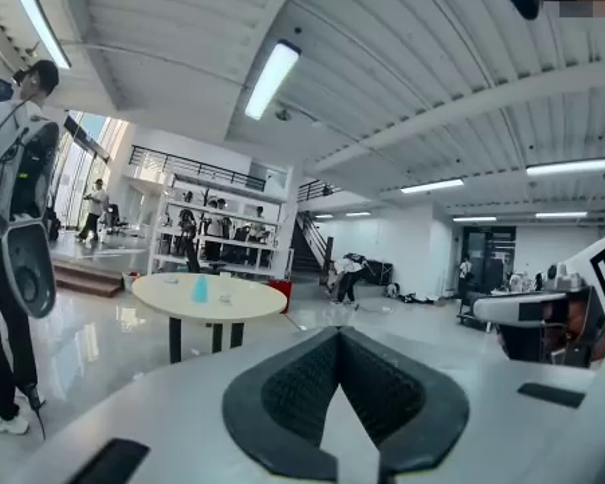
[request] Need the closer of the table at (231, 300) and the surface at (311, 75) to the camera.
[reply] The table at (231, 300), I think.
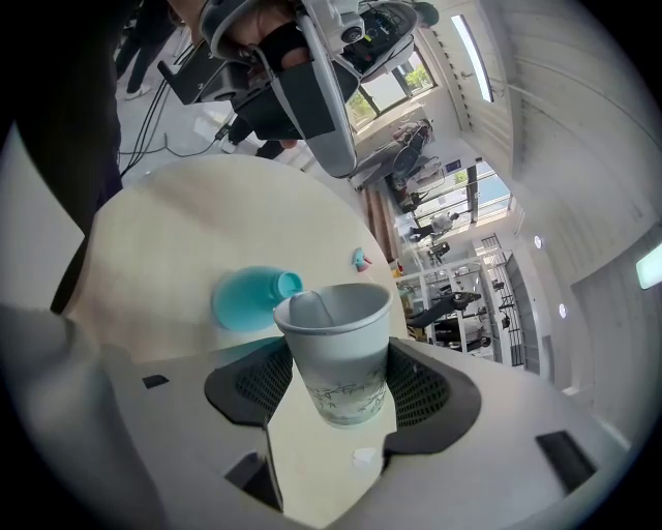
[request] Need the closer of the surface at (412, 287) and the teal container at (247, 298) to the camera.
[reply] The teal container at (247, 298), I think.
